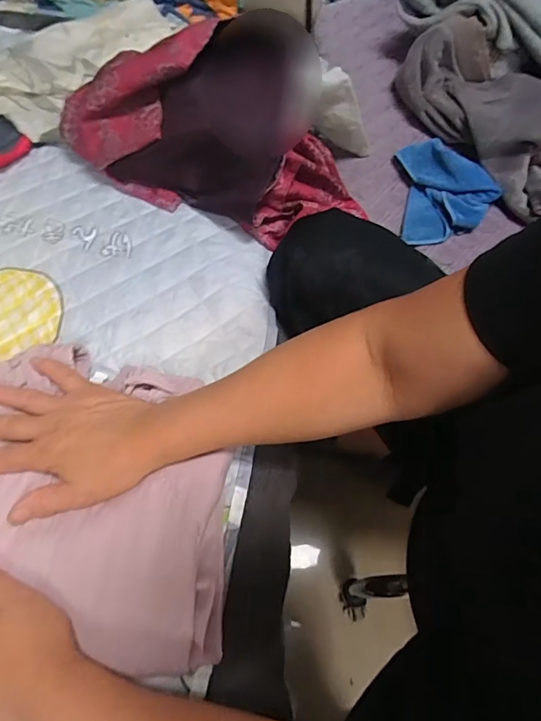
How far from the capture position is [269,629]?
0.441 meters

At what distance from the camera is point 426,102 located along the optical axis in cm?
64.3

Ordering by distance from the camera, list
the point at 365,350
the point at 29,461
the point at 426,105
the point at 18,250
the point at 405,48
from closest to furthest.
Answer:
the point at 365,350
the point at 29,461
the point at 18,250
the point at 426,105
the point at 405,48

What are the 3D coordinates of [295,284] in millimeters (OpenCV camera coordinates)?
(28, -84, 507)

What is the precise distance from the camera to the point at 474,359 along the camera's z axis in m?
0.300

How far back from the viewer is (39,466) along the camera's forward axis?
42.5 centimetres

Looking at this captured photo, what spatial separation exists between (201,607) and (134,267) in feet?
1.187

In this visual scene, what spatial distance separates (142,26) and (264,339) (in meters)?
0.561

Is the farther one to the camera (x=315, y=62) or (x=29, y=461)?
(x=315, y=62)

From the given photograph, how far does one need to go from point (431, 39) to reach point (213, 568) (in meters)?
0.713

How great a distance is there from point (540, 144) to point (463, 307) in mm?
445

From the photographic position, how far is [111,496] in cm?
41.5

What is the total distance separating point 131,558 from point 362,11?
36.87 inches

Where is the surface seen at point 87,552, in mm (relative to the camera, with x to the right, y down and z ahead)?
(-141, 148, 388)

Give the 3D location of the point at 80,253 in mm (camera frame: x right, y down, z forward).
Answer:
(-221, -127, 566)

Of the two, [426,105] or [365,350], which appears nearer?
[365,350]

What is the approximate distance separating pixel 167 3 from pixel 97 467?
0.811m

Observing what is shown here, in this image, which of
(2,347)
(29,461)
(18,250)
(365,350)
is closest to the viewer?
(365,350)

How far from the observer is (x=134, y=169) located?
0.576m

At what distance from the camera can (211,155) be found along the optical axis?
0.547m

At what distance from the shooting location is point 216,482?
424 mm

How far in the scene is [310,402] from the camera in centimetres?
38.5

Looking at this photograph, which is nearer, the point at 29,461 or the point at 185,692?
the point at 185,692
